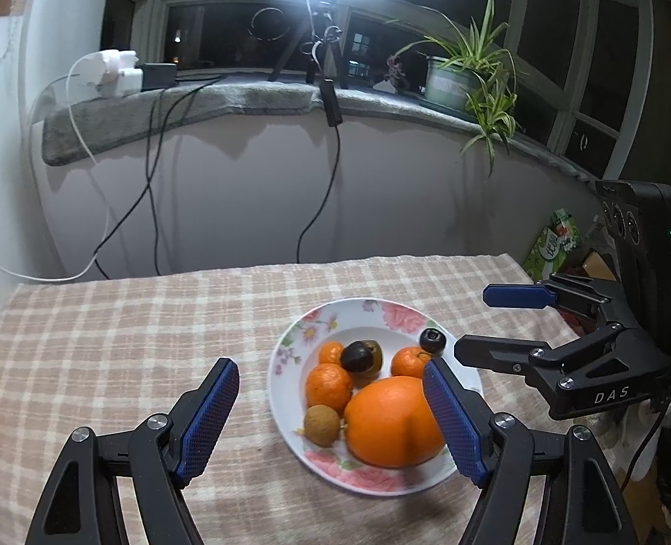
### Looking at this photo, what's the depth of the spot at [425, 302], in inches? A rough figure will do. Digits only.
13

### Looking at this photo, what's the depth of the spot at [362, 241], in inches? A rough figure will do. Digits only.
22

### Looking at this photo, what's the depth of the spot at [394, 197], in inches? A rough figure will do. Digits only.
20

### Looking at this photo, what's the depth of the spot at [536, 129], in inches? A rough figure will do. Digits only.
53

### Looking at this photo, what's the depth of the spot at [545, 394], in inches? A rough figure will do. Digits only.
4

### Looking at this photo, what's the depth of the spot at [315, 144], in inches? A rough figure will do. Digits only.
16

